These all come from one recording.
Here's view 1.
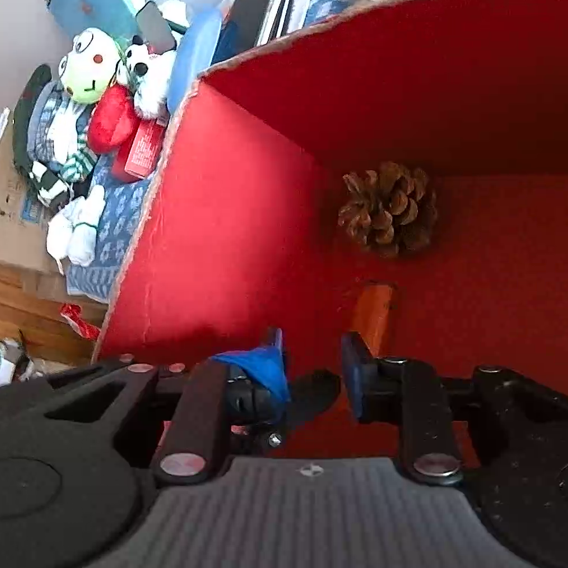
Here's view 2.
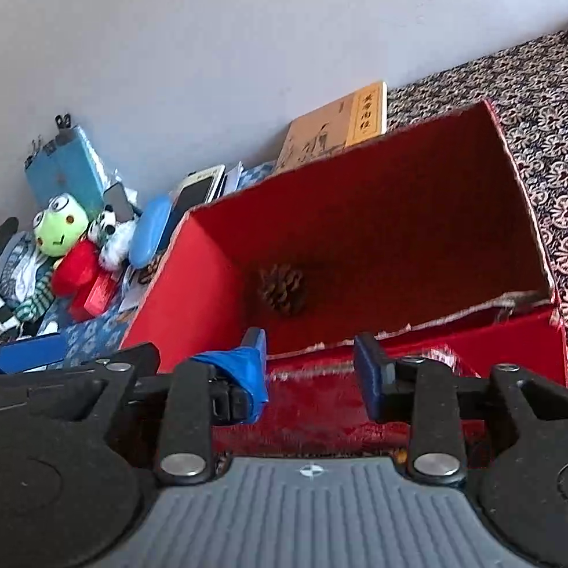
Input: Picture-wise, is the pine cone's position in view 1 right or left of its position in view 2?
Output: right
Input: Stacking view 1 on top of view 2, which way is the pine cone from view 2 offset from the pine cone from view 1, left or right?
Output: left
